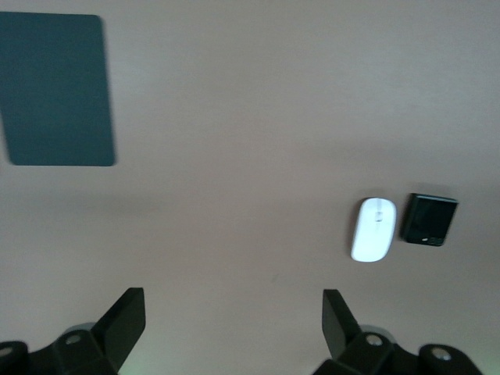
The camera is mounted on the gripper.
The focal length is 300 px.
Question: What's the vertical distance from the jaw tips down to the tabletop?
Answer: I'd estimate 12.7 in.

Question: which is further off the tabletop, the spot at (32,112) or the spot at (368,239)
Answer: The spot at (368,239) is higher.

